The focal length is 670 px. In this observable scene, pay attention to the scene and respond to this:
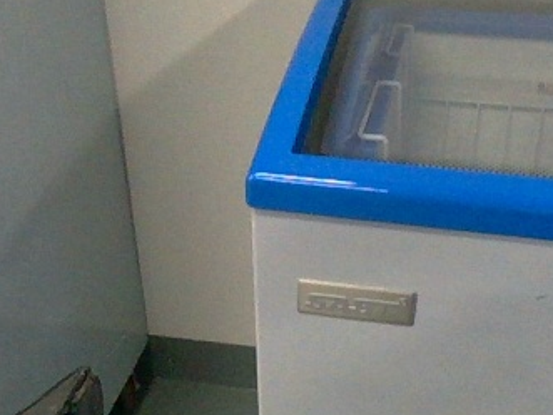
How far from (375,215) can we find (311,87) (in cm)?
12.9

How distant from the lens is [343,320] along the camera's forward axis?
0.446 metres

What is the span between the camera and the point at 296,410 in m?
0.488

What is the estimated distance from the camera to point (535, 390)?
435 millimetres

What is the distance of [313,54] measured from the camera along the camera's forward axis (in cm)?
53.9

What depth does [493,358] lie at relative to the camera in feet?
1.417

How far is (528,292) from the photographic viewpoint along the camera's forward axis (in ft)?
1.320

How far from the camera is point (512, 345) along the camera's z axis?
423mm

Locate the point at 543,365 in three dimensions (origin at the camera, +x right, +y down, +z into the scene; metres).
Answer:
(0.176, 0.104, 0.425)

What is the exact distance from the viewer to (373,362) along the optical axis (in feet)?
1.495

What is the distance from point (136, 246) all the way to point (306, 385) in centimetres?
69.9

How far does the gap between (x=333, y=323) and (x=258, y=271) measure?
0.204 feet

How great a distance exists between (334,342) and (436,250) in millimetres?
103

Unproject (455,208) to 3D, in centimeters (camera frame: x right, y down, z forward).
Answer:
(10.4, 0.1, 38.6)

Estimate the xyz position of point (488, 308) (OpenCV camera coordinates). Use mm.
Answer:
(135, 64, 415)

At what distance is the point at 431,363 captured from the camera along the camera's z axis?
445 millimetres
